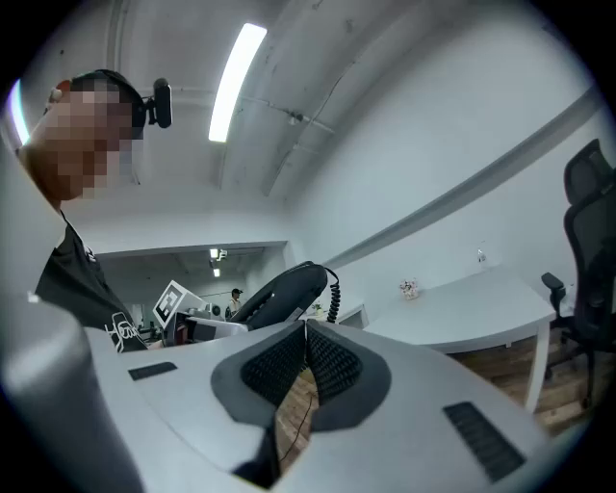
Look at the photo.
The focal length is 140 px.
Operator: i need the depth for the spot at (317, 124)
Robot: Approx. 1.495 m
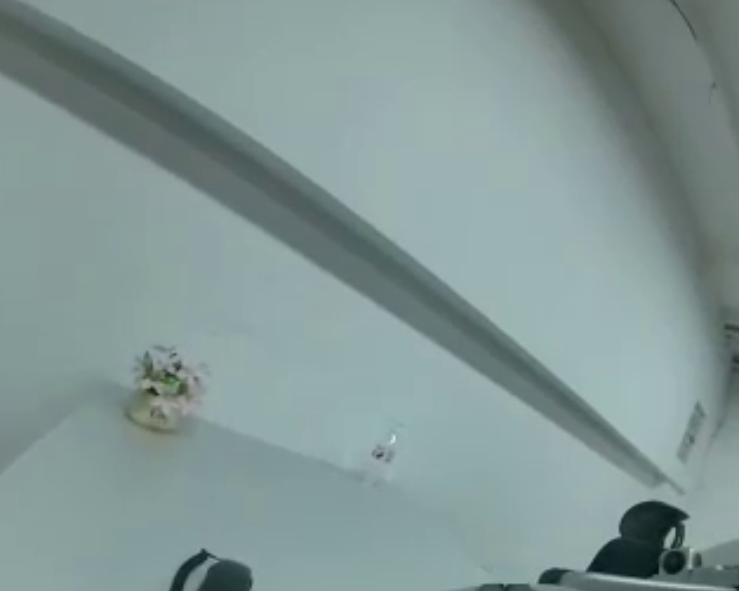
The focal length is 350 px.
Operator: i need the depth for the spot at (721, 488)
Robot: Approx. 1.746 m
